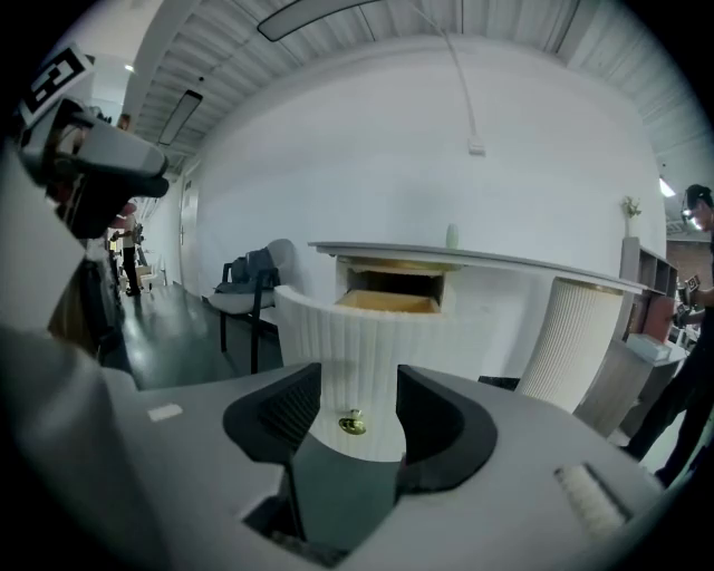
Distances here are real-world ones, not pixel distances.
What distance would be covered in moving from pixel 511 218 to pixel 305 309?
94.7 centimetres

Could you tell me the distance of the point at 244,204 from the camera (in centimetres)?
117.5

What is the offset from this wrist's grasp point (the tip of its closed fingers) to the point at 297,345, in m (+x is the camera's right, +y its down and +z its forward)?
(-0.051, 0.004, 0.035)

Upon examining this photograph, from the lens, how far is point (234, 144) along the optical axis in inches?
45.89

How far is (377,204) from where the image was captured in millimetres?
823

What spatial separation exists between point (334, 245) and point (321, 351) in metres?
0.214

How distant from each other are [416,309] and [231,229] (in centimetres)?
168.0

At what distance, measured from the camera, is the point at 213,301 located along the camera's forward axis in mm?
747

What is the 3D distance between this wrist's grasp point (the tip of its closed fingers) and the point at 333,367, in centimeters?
3.2

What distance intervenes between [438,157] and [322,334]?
3.122 ft

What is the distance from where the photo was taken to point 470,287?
2.332ft

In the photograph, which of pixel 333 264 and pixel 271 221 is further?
pixel 271 221

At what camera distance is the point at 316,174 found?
915 millimetres

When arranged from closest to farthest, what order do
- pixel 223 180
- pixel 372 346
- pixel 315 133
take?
pixel 372 346 → pixel 315 133 → pixel 223 180

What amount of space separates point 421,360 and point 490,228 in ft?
2.734

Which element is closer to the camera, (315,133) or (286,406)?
(286,406)

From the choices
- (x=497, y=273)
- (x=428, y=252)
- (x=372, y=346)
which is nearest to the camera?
(x=372, y=346)

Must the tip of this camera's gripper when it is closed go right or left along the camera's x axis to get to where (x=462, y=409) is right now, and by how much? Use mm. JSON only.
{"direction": "right", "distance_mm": 42}

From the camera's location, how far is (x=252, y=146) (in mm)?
1080

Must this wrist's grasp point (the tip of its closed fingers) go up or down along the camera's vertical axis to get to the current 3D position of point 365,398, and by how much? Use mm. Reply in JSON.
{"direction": "down", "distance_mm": 49}

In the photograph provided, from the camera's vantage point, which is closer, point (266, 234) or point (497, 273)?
point (497, 273)

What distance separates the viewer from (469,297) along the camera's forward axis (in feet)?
2.356

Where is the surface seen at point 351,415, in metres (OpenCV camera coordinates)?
(-0.009, 0.124, 0.133)

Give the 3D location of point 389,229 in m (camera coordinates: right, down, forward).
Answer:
(0.144, -0.268, 0.822)

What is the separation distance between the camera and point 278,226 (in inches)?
42.25

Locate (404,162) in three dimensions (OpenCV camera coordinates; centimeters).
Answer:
(22.0, -61.2, 73.9)

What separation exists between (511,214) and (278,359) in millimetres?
1517
